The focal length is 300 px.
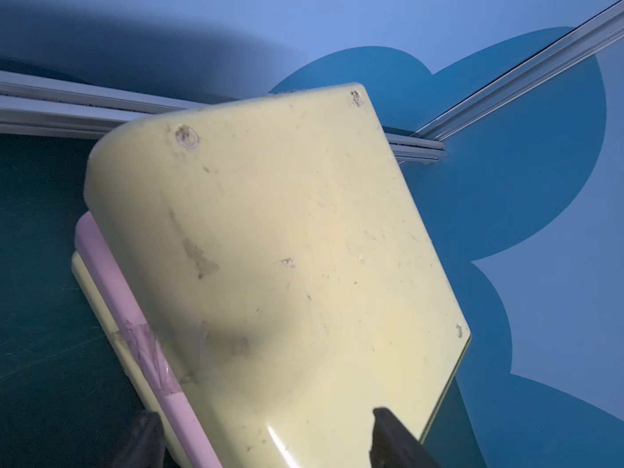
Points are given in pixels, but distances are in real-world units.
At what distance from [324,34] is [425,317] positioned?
28.1 cm

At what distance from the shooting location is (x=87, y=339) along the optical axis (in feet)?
0.808

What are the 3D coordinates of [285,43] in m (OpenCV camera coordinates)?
(-0.030, -0.188, 0.310)

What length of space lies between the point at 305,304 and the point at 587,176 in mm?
616

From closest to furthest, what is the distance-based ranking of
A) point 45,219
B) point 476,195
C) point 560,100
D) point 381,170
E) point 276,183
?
point 276,183 → point 381,170 → point 45,219 → point 560,100 → point 476,195

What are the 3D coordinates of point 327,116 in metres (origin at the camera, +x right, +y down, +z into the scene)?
(0.008, -0.067, 0.182)

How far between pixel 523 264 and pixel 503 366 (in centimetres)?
20.8

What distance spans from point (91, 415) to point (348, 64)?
44.5 cm

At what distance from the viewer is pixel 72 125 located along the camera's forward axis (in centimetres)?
21.2

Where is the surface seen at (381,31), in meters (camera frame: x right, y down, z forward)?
(0.075, -0.214, 0.348)

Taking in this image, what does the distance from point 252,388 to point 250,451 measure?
0.90 inches

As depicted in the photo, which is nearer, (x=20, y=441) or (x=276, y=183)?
(x=276, y=183)

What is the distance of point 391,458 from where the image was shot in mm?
79

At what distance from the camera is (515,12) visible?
40.6cm

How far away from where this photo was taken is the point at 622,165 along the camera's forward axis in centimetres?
52.3

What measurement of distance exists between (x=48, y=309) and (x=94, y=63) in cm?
21.1

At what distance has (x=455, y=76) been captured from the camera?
0.507 m

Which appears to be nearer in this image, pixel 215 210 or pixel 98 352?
pixel 215 210

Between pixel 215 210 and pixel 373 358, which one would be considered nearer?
pixel 215 210

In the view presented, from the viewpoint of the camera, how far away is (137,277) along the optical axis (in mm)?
111

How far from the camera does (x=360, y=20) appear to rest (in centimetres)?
32.1

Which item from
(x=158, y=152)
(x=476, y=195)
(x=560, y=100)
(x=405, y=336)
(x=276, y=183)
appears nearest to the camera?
(x=158, y=152)

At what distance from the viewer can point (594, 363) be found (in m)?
0.582
